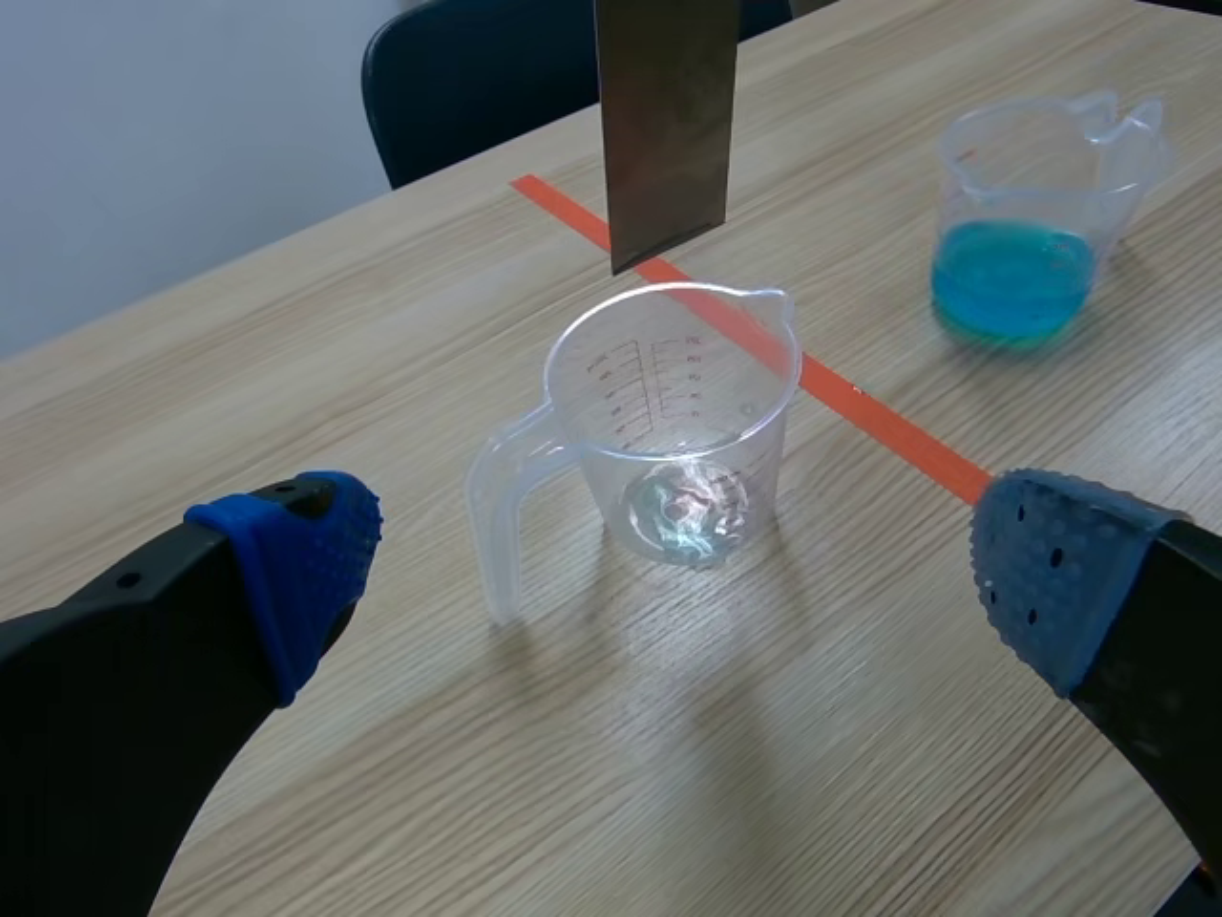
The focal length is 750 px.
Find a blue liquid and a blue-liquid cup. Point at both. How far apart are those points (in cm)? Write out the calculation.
Blue liquid: pixel (1012, 277), depth ≈ 35.8 cm
Blue-liquid cup: pixel (1051, 176), depth ≈ 38.6 cm
Gap in the image plane ≈ 6.9 cm
Depth gap = 38.6 - 35.8 = 2.8 cm
Distance = sqrt(gap in the image plane^2 + depth gap^2) = sqrt(6.9^2 + 2.8^2) = 7.4 cm
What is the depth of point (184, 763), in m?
0.083
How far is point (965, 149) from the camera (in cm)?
37.3
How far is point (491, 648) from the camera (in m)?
0.312
